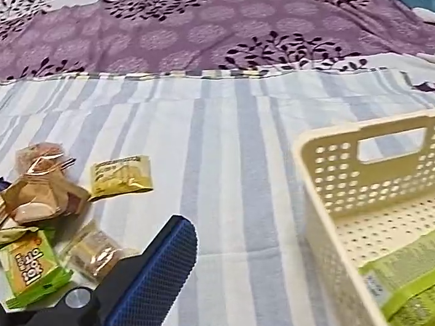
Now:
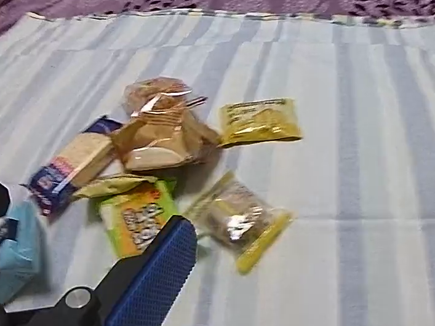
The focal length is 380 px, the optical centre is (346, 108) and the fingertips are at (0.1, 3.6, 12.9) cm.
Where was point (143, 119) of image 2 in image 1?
[25, 180]
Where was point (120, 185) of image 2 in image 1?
[11, 235]
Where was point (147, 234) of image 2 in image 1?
[34, 272]
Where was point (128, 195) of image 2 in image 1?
[18, 243]
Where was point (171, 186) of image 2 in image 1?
[50, 234]
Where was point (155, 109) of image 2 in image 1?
[35, 171]
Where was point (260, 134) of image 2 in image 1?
[119, 187]
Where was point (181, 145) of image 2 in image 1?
[53, 200]
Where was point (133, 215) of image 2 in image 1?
[22, 259]
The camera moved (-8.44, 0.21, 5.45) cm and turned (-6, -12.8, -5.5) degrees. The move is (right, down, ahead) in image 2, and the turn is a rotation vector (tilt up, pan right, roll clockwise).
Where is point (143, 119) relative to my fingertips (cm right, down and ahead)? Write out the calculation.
Match in image 1: (25, 180)
Lens distortion: too large to triangulate
Estimated depth ~ 27.7 cm
Right of the camera ~ -16.5 cm
Down from the camera ~ 0.9 cm
Offset = (right, down, depth) - fingertips = (-16.5, 0.9, 27.7) - (0.1, 3.6, 12.9) = (-16.6, -2.7, 14.8) cm
Would the fingertips close on that exact spot? no
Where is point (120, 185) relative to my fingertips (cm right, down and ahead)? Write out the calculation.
Match in image 1: (11, 235)
Lens distortion: too large to triangulate
Estimated depth ~ 24.9 cm
Right of the camera ~ -17.3 cm
Down from the camera ~ 5.9 cm
Offset = (right, down, depth) - fingertips = (-17.3, 5.9, 24.9) - (0.1, 3.6, 12.9) = (-17.4, 2.3, 12.0) cm
Would the fingertips close on that exact spot? no
